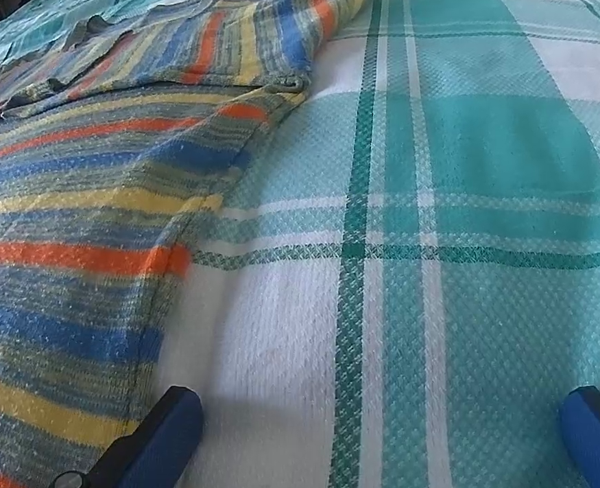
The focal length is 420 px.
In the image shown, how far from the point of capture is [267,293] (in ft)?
0.385

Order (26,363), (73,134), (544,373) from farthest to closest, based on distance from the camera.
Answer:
(73,134) > (26,363) > (544,373)

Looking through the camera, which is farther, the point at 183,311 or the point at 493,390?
the point at 183,311

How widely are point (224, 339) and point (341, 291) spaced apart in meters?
0.035

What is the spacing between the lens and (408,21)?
0.236m

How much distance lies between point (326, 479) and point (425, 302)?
0.171ft

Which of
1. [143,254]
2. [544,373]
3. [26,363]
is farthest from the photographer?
[143,254]

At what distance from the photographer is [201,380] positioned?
0.349 ft

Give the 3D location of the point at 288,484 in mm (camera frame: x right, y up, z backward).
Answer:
(-5, -54, -84)

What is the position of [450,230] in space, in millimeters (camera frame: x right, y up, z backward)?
(44, 4, -120)

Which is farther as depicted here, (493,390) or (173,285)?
(173,285)

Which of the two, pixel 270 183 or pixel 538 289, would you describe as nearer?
pixel 538 289

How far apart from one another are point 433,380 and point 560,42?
0.724 ft

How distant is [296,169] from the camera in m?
0.151

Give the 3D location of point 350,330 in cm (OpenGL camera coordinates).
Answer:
(1.3, -2.2, -10.5)

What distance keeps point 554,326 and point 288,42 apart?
210 mm

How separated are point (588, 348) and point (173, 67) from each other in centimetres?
24.3

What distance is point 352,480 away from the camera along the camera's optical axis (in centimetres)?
8.2

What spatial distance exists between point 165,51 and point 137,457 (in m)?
0.259

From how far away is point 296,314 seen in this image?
0.365ft

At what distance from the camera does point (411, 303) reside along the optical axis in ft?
0.350

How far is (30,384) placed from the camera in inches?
4.10

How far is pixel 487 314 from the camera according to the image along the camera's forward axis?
0.101 meters
